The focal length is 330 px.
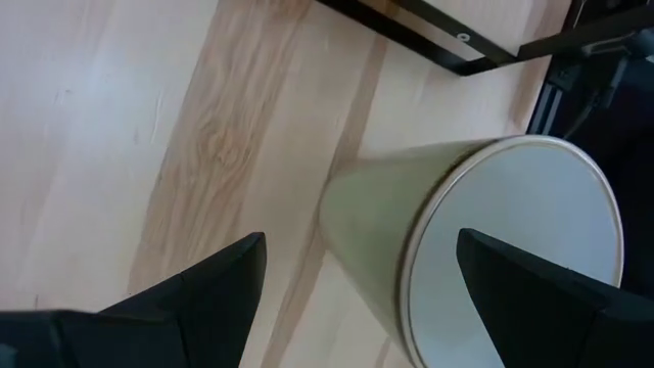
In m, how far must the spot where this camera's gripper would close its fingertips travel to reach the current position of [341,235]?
0.056

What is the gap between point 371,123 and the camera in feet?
0.709

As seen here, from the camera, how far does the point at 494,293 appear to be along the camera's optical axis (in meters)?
0.086

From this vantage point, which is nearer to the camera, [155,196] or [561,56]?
[155,196]

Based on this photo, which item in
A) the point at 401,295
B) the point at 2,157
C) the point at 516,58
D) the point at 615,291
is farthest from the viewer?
the point at 516,58

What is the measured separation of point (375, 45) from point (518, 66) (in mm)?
120

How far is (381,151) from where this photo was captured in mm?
221

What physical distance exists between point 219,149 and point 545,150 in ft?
0.512

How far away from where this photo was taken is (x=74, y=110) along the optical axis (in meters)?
0.162

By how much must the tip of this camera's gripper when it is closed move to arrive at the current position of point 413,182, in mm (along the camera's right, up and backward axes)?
(20, 21, -9)

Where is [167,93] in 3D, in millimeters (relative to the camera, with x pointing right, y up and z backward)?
(-87, 50, -175)

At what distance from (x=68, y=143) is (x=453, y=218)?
182 millimetres

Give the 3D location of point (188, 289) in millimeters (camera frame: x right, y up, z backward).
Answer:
(-28, -21, -66)

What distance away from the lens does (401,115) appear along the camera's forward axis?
0.729 ft

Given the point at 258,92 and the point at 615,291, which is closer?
the point at 615,291

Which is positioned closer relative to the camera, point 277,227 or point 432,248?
point 432,248

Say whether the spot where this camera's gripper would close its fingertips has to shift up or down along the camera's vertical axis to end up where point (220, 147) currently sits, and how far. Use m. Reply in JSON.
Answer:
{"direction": "up", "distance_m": 0.042}

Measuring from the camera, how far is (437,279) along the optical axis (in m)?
0.108

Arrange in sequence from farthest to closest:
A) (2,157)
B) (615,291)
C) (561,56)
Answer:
1. (561,56)
2. (2,157)
3. (615,291)

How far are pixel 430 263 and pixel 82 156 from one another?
0.569ft

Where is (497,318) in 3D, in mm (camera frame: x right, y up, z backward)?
(43, -34, -85)

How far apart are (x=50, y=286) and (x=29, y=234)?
0.094 feet

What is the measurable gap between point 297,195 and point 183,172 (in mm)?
67

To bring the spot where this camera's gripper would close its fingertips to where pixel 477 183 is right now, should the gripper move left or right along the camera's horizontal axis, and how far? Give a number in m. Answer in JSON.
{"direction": "right", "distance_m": 0.038}

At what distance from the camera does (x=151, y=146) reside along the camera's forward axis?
0.176 metres

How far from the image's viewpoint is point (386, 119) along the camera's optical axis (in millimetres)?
219

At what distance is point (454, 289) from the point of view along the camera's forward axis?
112 mm
